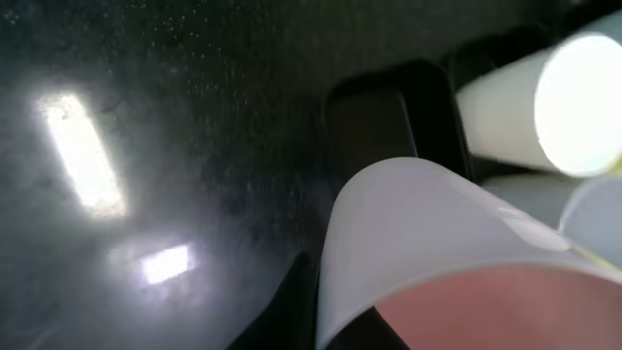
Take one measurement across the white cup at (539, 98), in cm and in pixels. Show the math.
Real span ≈ 7.0 cm
Edges: (539, 52), (539, 167)
Span in the image = 167 − 52 = 115 px
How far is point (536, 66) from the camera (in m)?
0.184
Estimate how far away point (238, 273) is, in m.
0.213
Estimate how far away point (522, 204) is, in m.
0.217
